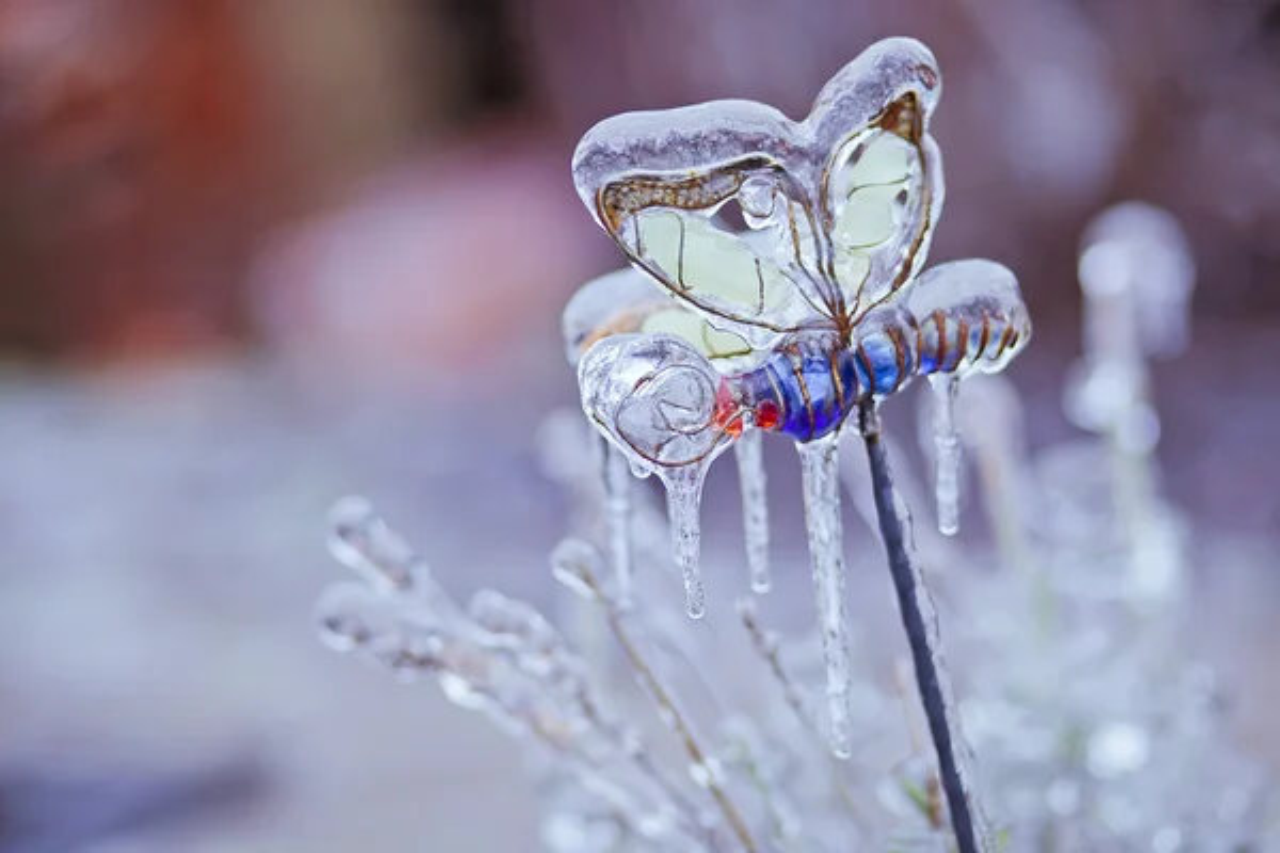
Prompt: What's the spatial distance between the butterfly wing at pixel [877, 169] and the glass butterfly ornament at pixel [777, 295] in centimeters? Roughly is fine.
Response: Around 3 centimeters.

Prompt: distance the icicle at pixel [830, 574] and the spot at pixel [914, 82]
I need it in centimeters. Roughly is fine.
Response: Around 9 centimeters.

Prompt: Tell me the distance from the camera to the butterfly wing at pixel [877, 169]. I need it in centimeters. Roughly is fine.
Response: Around 41 centimeters.

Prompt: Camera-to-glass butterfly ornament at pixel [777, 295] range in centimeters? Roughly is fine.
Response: Around 40 centimeters.

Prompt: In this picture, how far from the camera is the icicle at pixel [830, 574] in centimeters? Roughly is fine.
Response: Around 41 centimeters.

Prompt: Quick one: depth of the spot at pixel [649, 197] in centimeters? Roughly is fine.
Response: Around 38 centimeters.

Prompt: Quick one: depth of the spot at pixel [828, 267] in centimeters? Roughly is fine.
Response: Around 40 centimeters.

